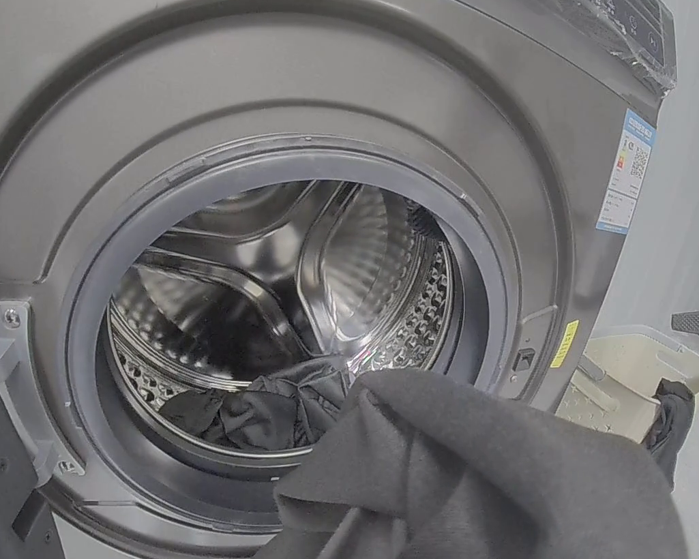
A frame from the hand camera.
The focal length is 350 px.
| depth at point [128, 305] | 0.470 m |
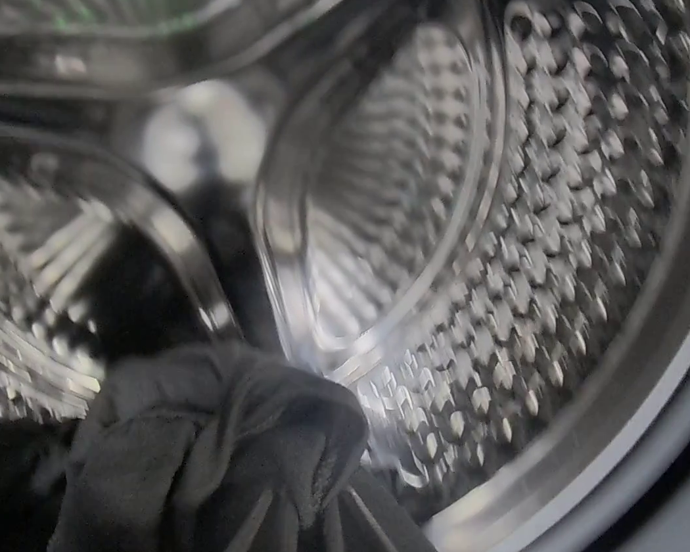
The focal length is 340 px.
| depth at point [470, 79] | 0.267 m |
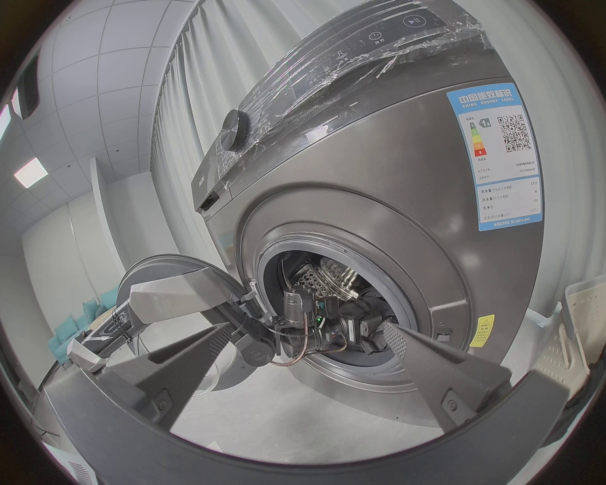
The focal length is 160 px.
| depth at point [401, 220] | 0.136 m |
